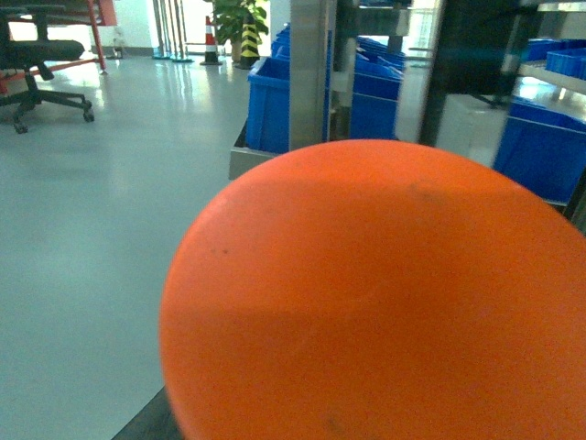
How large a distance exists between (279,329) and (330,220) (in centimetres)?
2.3

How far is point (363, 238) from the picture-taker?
0.225ft

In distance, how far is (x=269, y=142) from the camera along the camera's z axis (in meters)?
0.83

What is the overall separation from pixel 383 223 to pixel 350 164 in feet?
0.06

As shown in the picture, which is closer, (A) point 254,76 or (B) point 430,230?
(B) point 430,230

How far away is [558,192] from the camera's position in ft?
3.01

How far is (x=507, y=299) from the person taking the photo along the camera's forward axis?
6.3cm

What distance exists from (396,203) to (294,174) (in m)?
0.02

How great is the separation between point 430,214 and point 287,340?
0.121 feet

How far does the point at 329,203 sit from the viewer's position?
74mm

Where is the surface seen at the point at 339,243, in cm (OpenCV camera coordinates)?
(0.7, 0.3, 6.8)

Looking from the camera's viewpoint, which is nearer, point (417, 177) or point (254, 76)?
point (417, 177)

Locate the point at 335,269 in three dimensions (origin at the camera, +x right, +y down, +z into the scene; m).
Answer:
(0.006, 0.007, 0.066)

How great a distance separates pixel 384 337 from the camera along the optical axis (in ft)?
0.20

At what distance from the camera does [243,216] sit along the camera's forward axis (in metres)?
0.07

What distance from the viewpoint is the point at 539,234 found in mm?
72

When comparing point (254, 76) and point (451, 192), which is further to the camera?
point (254, 76)
